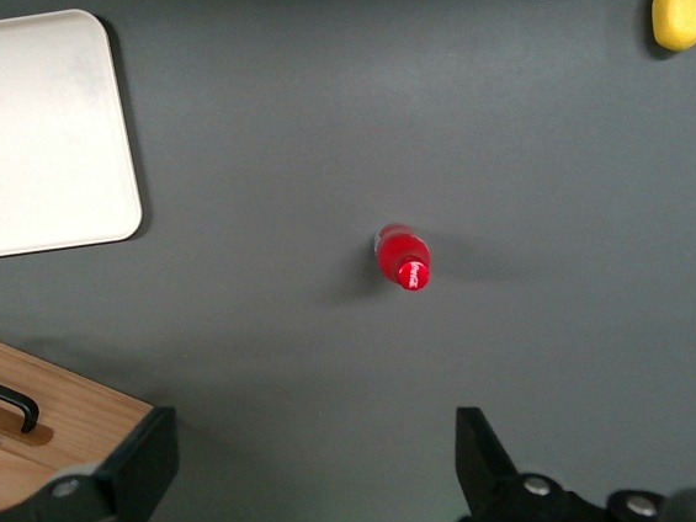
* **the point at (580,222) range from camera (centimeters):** 59
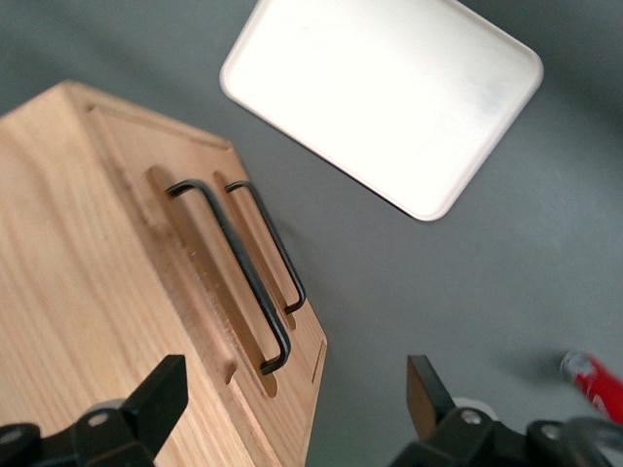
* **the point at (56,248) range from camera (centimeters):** 24
